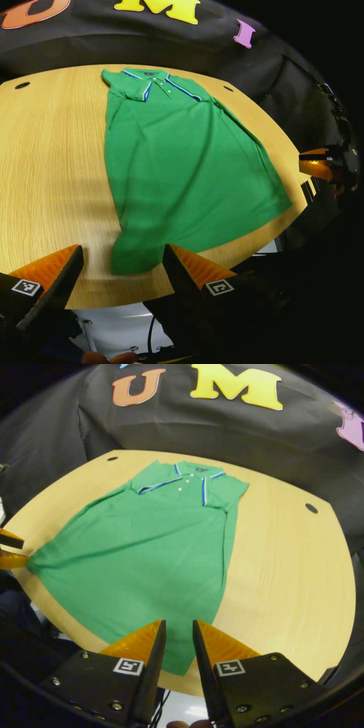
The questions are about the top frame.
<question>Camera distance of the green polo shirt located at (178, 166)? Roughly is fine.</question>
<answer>The green polo shirt located at (178, 166) sits about 23 centimetres away.</answer>
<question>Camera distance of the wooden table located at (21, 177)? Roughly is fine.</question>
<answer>The wooden table located at (21, 177) sits about 13 centimetres away.</answer>
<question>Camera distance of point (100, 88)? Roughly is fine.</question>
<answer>Point (100, 88) sits about 29 centimetres away.</answer>
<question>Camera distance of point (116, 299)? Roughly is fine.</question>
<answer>Point (116, 299) sits about 12 centimetres away.</answer>
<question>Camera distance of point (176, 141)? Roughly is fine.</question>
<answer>Point (176, 141) sits about 26 centimetres away.</answer>
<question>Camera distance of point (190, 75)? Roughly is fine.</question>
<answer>Point (190, 75) sits about 53 centimetres away.</answer>
